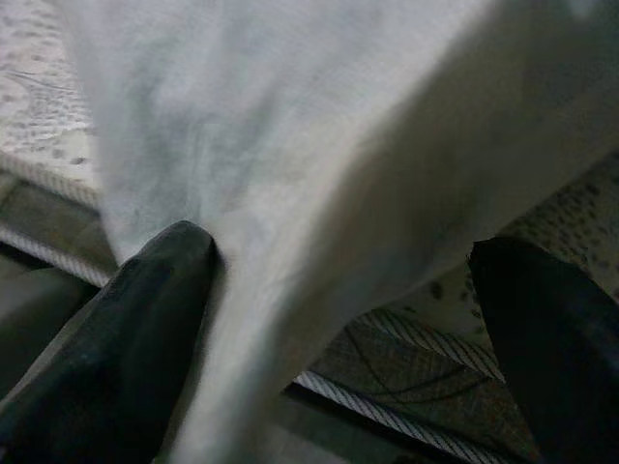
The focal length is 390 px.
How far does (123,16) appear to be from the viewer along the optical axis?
103 mm

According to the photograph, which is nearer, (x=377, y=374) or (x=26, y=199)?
(x=377, y=374)

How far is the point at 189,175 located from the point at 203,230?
18 millimetres

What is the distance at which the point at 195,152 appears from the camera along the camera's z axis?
97 mm

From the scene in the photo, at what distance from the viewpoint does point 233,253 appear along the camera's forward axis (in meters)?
0.090

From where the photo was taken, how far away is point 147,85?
0.341ft

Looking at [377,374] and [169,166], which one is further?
[377,374]

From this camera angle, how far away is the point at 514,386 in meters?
0.084

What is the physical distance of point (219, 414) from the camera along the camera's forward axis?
6.8cm

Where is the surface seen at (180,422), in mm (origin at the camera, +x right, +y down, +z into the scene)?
(-23, 34, 70)

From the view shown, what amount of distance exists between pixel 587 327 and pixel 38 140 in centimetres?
30.7

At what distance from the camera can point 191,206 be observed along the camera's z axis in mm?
102

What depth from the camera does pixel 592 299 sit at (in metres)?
0.068

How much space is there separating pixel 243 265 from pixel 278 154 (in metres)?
0.025

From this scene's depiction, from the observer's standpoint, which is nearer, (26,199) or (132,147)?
(132,147)

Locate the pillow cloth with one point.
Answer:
(319, 174)

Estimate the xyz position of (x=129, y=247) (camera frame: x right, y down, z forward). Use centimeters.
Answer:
(-5.0, 0.5, 10.9)

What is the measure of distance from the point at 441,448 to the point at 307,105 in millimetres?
190
